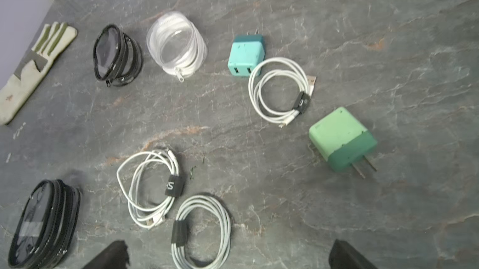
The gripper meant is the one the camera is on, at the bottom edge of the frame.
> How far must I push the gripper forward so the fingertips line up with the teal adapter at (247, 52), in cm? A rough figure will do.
22 centimetres
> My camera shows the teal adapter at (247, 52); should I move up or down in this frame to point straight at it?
up
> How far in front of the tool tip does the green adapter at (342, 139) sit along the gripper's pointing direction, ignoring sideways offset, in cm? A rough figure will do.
11 centimetres
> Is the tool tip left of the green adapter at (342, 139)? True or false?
true
